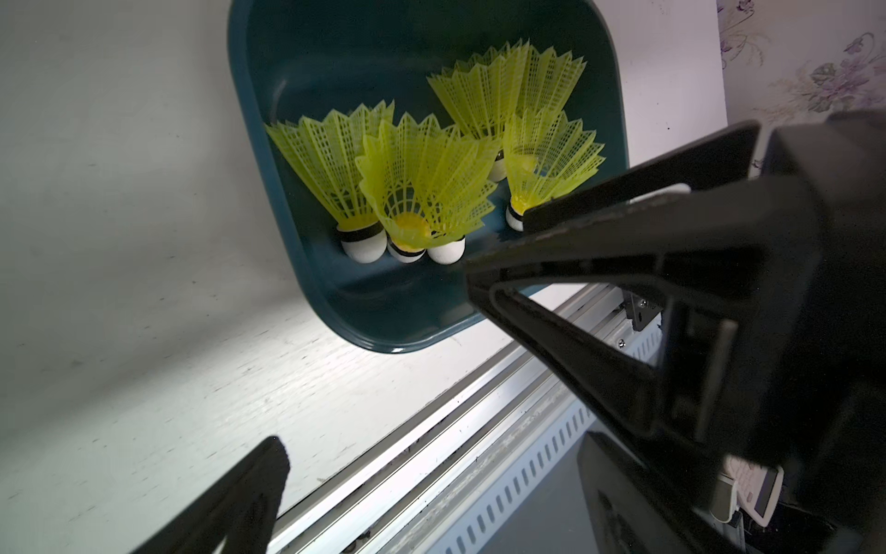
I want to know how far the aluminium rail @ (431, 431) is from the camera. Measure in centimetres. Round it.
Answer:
23 centimeters
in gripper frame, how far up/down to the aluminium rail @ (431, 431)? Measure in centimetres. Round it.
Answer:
down: 11 centimeters
